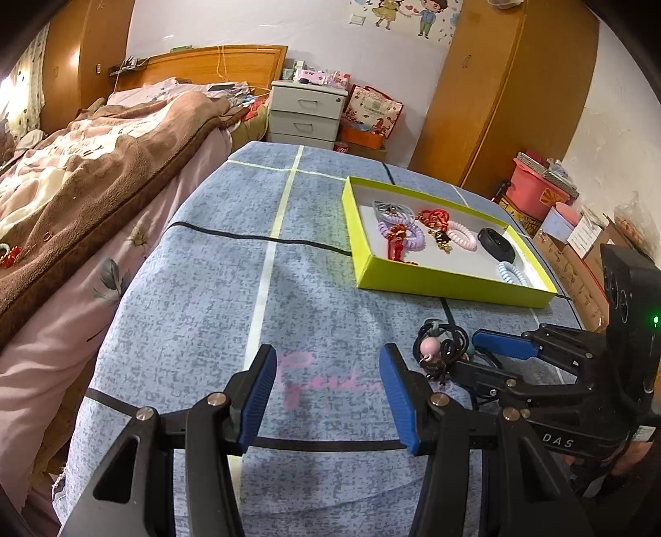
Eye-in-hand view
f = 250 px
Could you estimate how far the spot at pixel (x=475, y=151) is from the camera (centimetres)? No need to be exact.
It's roughly 90 centimeters from the lens.
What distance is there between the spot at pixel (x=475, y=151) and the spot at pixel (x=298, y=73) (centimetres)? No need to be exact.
Looks like 116 centimeters.
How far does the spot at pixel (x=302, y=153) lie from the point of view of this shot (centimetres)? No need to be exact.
39 centimeters or so.
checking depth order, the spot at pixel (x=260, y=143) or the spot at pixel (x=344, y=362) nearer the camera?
Pretty sure it's the spot at pixel (x=344, y=362).
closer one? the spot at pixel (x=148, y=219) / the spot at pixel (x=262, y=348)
The closer one is the spot at pixel (x=262, y=348).
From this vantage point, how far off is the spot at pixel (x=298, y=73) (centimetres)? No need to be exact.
Roughly 119 centimeters from the viewpoint.
